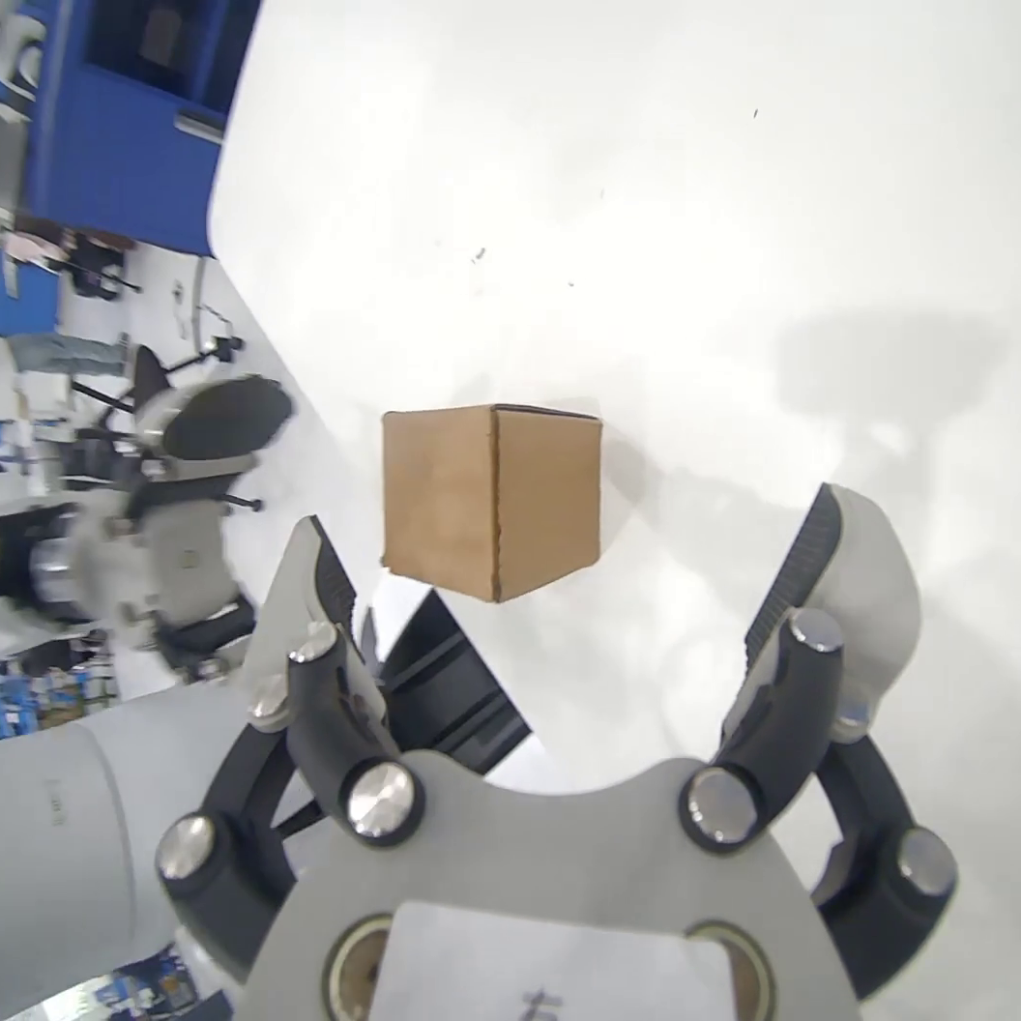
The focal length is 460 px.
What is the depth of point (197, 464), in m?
0.183
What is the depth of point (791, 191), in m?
0.188
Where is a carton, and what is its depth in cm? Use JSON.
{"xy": [492, 502], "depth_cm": 18.6}
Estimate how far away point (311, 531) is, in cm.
10.4
